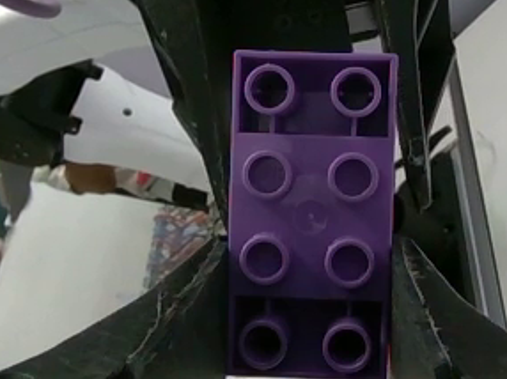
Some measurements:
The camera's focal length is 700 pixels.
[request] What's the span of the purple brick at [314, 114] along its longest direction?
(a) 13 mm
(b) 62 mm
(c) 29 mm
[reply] b
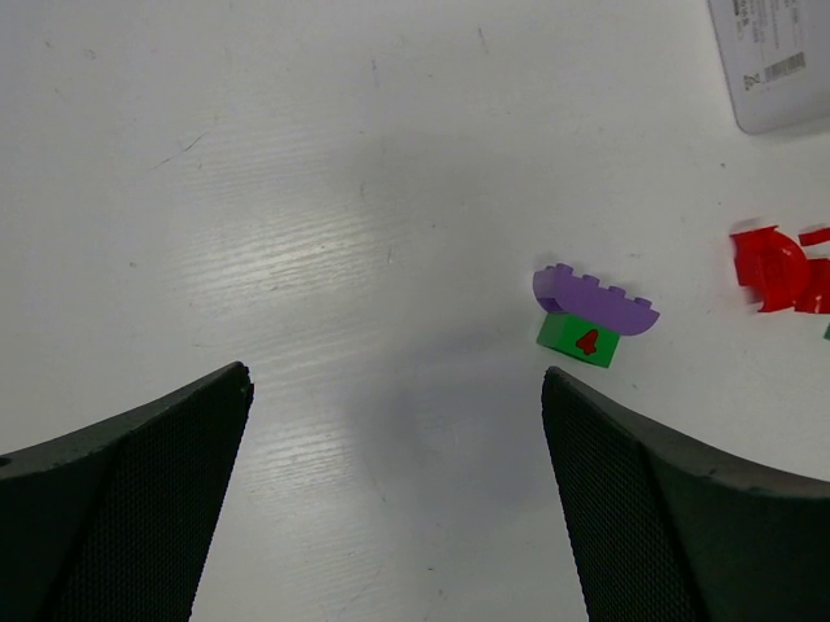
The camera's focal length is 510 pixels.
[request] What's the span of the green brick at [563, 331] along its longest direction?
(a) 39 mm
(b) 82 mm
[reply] a
